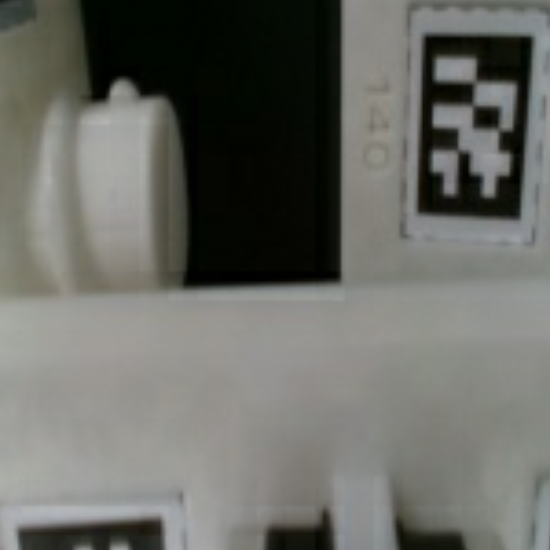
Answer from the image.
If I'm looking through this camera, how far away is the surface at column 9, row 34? 13 cm
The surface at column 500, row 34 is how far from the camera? 10 cm
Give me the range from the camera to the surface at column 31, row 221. 13 cm
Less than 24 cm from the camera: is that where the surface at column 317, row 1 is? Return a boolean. true
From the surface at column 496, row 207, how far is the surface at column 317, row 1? 5 cm
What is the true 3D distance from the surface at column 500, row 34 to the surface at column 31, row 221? 10 cm
